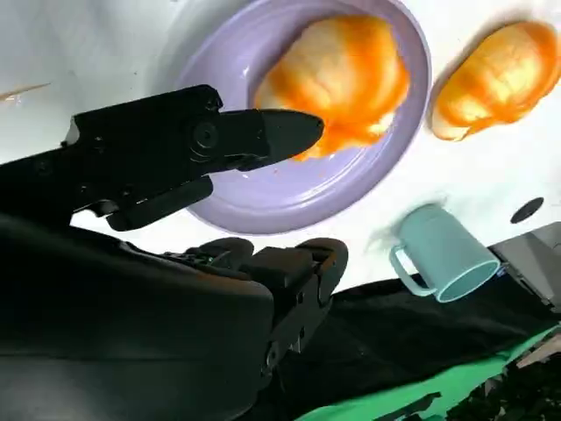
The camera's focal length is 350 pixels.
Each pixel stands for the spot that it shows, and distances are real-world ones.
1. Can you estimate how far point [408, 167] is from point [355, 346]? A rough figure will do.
54 centimetres
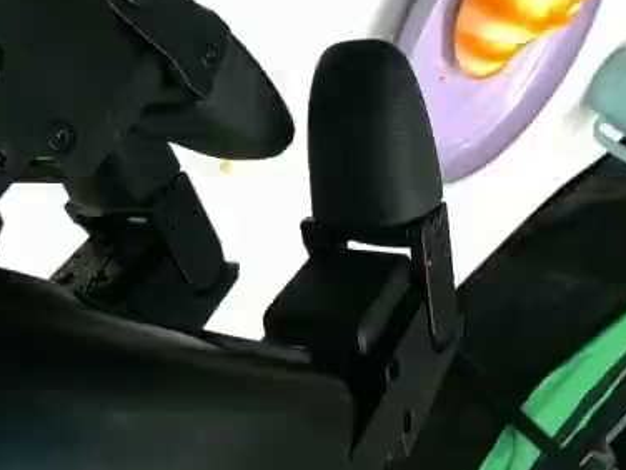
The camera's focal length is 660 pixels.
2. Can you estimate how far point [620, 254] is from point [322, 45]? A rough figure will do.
80 centimetres
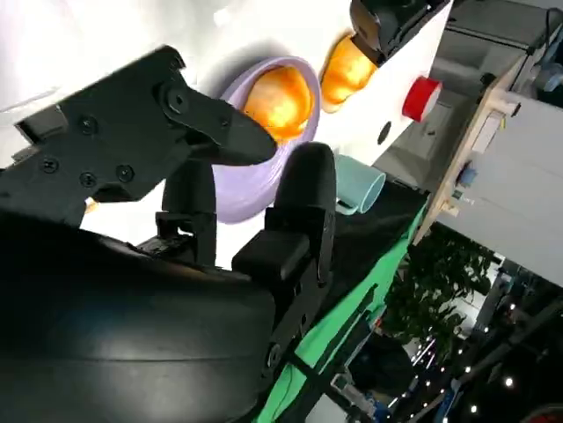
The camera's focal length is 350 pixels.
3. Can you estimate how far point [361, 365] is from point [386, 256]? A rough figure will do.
255 centimetres
